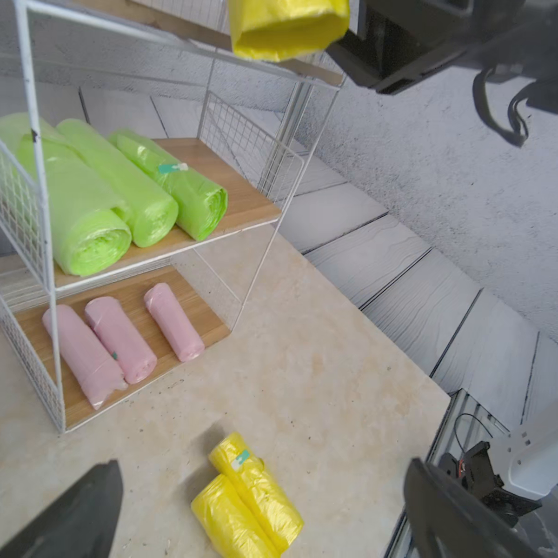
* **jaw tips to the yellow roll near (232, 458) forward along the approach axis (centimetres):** 20.6
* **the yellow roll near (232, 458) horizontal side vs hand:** left
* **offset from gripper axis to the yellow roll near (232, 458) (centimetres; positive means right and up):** (-2.8, -26.4)
